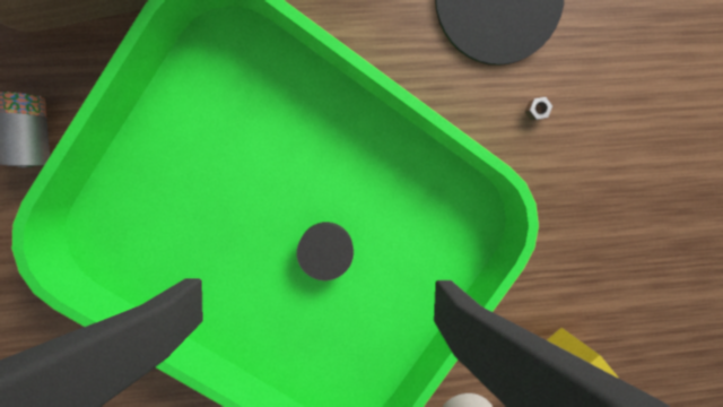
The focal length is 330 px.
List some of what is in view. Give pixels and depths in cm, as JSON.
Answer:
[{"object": "cap", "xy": [325, 251], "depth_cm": 25.9}, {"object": "battery", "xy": [23, 130], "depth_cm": 23.3}, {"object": "tray", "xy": [236, 197], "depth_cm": 26.6}, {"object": "nut", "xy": [543, 105], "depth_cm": 27.1}]

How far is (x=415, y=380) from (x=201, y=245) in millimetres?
206

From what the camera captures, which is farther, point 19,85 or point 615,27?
point 615,27

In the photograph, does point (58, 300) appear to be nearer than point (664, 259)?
Yes

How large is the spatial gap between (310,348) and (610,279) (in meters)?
0.271

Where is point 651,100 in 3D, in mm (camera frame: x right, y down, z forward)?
(245, -87, 280)

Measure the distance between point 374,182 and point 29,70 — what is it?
0.274 metres

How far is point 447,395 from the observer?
11.69 inches

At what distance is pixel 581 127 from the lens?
27.9cm

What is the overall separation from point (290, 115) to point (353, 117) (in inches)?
1.93

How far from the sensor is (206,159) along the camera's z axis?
0.261m

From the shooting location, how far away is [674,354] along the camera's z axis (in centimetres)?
30.6

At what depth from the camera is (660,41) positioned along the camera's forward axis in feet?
0.905

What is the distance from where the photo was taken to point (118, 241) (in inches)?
10.39

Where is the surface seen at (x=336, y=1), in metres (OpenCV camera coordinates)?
(-0.020, -0.157, 0.258)

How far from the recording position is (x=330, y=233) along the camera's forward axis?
0.845 ft

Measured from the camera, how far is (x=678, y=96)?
282mm

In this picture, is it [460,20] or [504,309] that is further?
[504,309]
